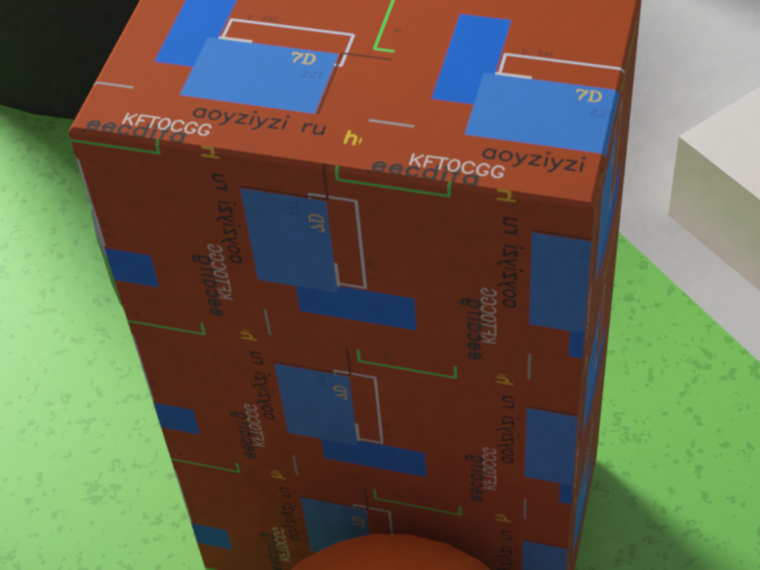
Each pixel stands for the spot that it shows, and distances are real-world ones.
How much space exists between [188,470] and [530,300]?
11.7 cm

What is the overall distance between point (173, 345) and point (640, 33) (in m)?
0.265

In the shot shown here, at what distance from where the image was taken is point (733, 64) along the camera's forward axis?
0.500 meters

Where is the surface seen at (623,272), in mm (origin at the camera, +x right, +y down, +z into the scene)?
(74, -4, 445)

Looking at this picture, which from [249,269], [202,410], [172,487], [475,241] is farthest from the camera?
[172,487]

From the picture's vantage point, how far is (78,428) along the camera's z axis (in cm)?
42.0

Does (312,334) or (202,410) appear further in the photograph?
(202,410)

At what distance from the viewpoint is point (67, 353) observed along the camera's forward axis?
43.8cm

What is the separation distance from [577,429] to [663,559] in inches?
4.09

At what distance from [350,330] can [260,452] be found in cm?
5.8

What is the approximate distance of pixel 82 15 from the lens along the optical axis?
0.464 meters

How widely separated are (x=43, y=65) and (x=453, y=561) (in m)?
0.246

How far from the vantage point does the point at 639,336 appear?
429 millimetres

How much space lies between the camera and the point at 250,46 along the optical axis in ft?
0.899

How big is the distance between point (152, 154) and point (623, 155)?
100 mm

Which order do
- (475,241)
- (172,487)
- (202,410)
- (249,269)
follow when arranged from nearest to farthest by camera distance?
(475,241)
(249,269)
(202,410)
(172,487)

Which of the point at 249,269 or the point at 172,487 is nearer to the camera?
the point at 249,269

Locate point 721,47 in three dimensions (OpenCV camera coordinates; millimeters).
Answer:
(118, -82, 506)

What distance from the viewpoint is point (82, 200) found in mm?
478

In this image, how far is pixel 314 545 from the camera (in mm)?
362

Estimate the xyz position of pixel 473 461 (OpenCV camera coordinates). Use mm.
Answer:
(20, 38, 313)

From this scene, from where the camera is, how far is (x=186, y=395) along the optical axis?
323 mm
